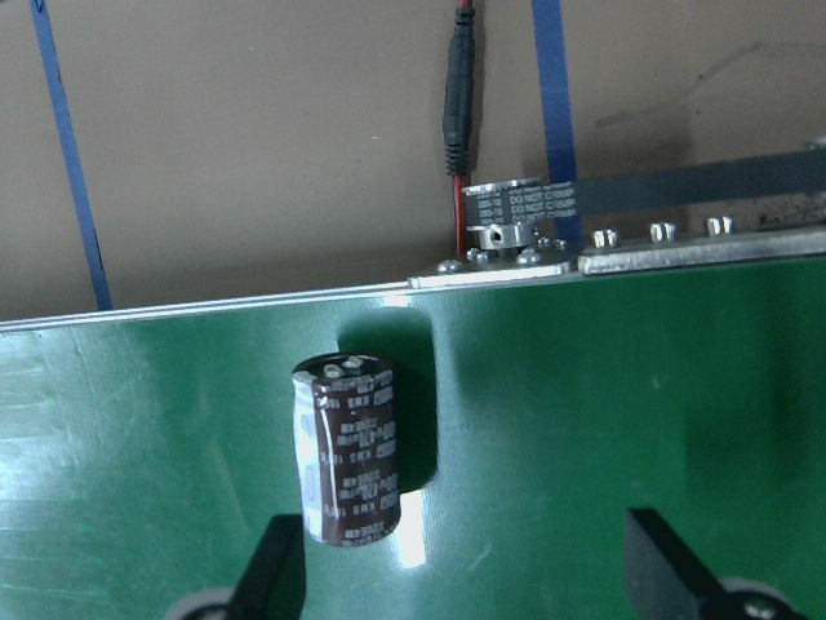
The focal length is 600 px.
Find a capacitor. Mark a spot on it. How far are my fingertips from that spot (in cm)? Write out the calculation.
Where the fingertips would meet: pixel (461, 530), depth ≈ 16.0 cm
Capacitor: pixel (342, 416), depth ≈ 16.9 cm
Ahead = object depth - fingertip depth = 16.9 - 16.0 = 0.9 cm
Right of the fingertips ≈ -3.3 cm
Down from the fingertips ≈ -2.9 cm
Total distance = √(ahead² + right² + down²) = √(0.9² + (-3.3)² + (-2.9)²) = 4.5 cm
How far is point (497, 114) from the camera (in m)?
0.226
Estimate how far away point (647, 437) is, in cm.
16.5
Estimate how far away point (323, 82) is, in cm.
24.8
